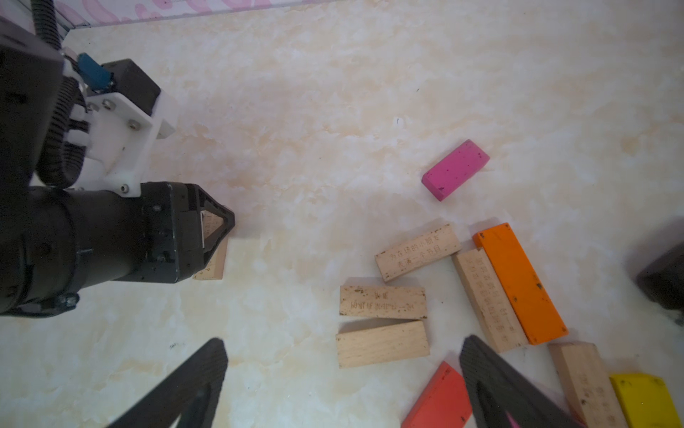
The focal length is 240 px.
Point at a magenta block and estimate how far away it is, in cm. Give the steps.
Pixel: (455, 170)
Endpoints: (429, 190), (480, 148)
Apparent span = √((480 − 429)² + (190 − 148)²) = 66 px
Real span ≈ 6.4 cm
Distance from the camera = focal length × real span ÷ apparent span = 240 × 6.4 ÷ 66 = 23.3 cm
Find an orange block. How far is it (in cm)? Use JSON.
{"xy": [521, 284], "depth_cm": 19.8}
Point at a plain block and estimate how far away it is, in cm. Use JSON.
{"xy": [383, 343], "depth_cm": 20.1}
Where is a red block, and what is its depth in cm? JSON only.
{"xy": [440, 400], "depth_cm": 18.3}
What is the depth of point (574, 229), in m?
0.217
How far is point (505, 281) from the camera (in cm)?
20.0
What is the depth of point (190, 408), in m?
0.079
